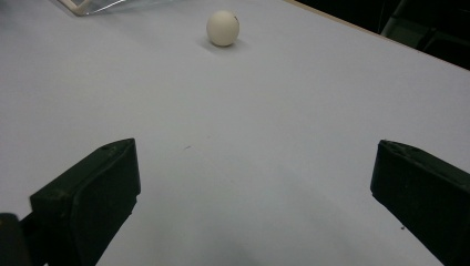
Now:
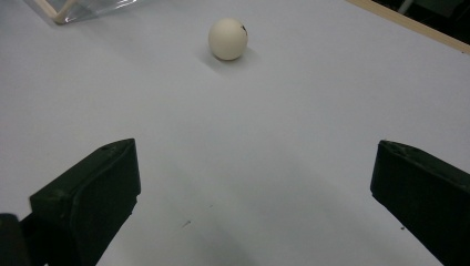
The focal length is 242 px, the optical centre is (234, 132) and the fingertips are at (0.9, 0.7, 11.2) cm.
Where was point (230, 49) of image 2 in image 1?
[225, 36]
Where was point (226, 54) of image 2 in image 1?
[221, 41]
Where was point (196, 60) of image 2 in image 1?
[196, 45]
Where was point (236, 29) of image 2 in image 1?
[230, 19]
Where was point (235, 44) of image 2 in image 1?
[229, 32]
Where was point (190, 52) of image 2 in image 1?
[190, 39]
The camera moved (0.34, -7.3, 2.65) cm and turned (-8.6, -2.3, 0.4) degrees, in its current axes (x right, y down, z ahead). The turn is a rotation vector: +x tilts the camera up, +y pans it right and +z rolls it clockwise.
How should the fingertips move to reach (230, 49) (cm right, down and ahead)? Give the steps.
Match in image 1: (225, 36)
Lens distortion: small
With the camera's turn undone = (225, 36) rotated by (8.6, 2.3, -0.4) degrees = (234, -9)
Shift in y = -9 − 49 = -58 px
Pixels from centre = -9 − 132 = -141 px
Depth = (focal length × move down − pixels from centre × move ahead) / shift = (242 × (-7.3) − (-141) × 2.65) / (-58) = (-1766.6 − (-373.65)) / (-58) = -1392.95 / (-58) = 24.0 cm
Right of the camera = (x − centre x) × depth / focal length = (230 − 234) × 24.0 / 242 = -0.4 cm
Down from the camera = (y − centre y) × depth / focal length = (49 − 132) × 24.0 / 242 = -8.2 cm
Offset = (right, down, depth) − fingertips = (-0.4, -8.2, 24.0) − (0.9, 0.7, 11.2) = (-1.3, -8.9, 12.8) cm
Is that point where the fingertips would close? no
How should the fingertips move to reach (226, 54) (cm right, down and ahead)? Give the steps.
Match in image 1: (221, 41)
Lens distortion: small
With the camera's turn undone = (221, 41) rotated by (8.6, 2.3, -0.4) degrees = (229, -3)
Shift in y = -3 − 54 = -57 px
Pixels from centre = -3 − 132 = -135 px
Depth = (focal length × move down − pixels from centre × move ahead) / shift = (242 × (-7.3) − (-135) × 2.65) / (-57) = (-1766.6 − (-357.75)) / (-57) = -1408.85 / (-57) = 24.7 cm
Right of the camera = (x − centre x) × depth / focal length = (226 − 234) × 24.7 / 242 = -0.8 cm
Down from the camera = (y − centre y) × depth / focal length = (54 − 132) × 24.7 / 242 = -8.0 cm
Offset = (right, down, depth) − fingertips = (-0.8, -8.0, 24.7) − (0.9, 0.7, 11.2) = (-1.7, -8.7, 13.5) cm
Is that point where the fingertips would close? no
